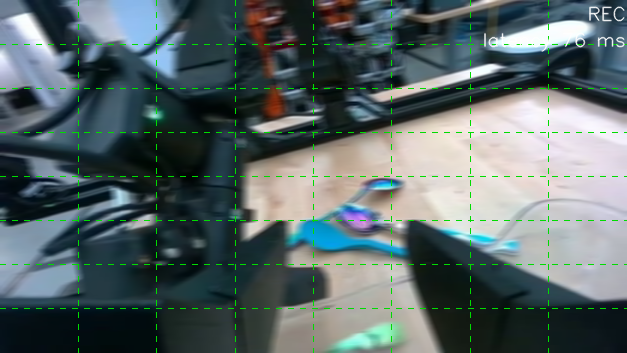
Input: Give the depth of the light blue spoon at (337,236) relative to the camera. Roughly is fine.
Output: 0.35m
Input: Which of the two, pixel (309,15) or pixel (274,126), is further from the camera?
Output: pixel (274,126)
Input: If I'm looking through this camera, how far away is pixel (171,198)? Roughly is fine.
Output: 0.21m
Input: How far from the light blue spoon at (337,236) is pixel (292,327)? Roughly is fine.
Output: 0.11m
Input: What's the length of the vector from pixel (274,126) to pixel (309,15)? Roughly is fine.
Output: 0.27m
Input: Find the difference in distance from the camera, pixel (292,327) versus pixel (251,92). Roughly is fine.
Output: 0.04m
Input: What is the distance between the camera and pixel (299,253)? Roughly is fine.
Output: 0.35m
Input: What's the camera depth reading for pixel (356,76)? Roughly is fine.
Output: 0.54m
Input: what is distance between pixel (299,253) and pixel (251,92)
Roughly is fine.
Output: 0.19m
